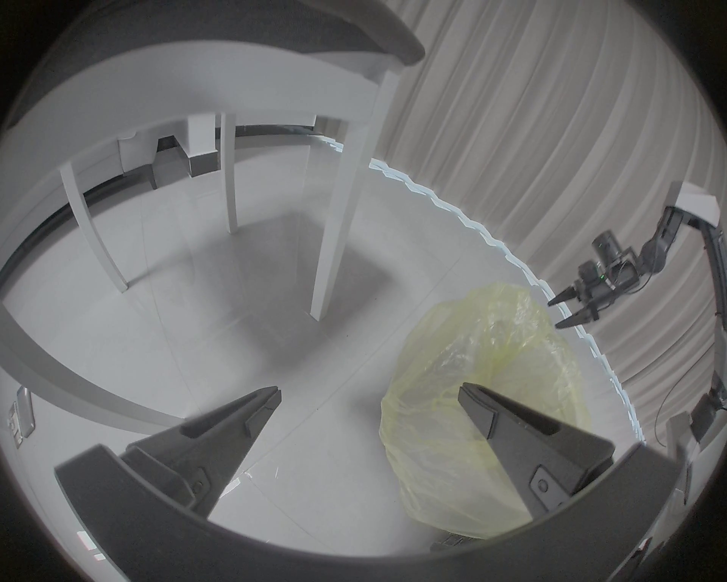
Along the camera's viewing axis, the point at column 239, row 183 is 26.5 inches out.
From the lens, the point at column 443, row 176 is about 45.1 inches away.
Ranking the point at column 198, row 260 and the point at column 359, row 136 by depth, the farther comes out as the point at column 198, row 260.
Seen from the camera, the point at column 405, row 206 lies at a depth of 38.6 inches.
